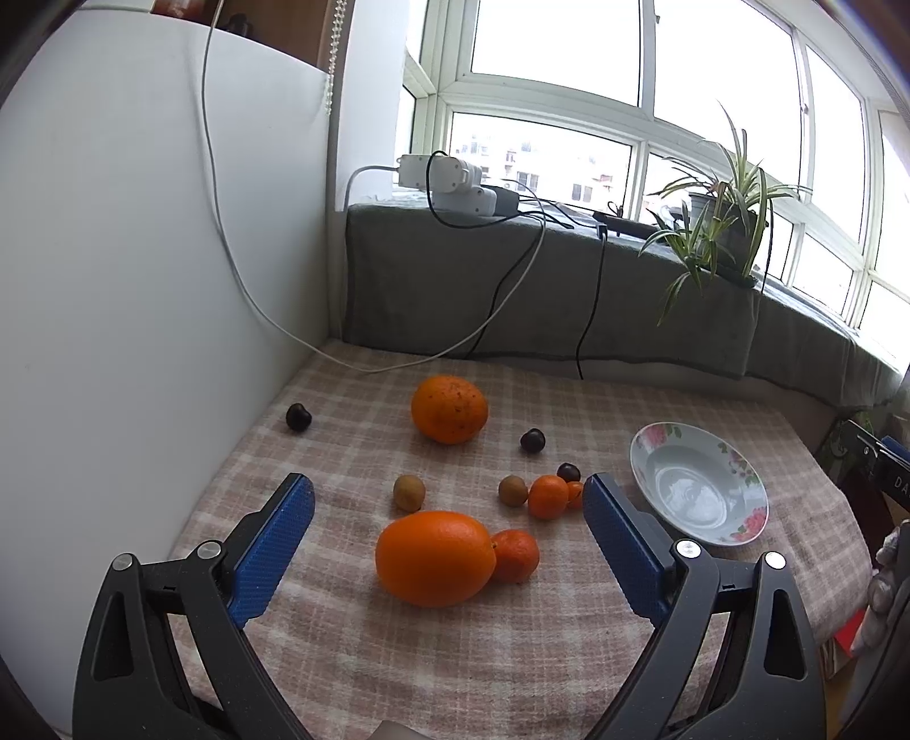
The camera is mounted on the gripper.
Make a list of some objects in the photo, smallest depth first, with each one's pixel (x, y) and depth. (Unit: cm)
1. large orange fruit: [431, 559], 17.7 cm
2. large orange fruit: [517, 552], 20.9 cm
3. large orange fruit: [549, 495], 25.9 cm
4. brown longan fruit: [409, 492], 26.2 cm
5. brown longan fruit: [513, 491], 27.9 cm
6. dark cherry: [569, 472], 29.9 cm
7. white floral plate: [694, 480], 30.1 cm
8. green potted plant: [696, 245], 30.9 cm
9. large orange fruit: [449, 410], 31.9 cm
10. dark cherry: [298, 418], 32.9 cm
11. dark cherry: [533, 440], 33.6 cm
12. black power adapter: [507, 202], 44.0 cm

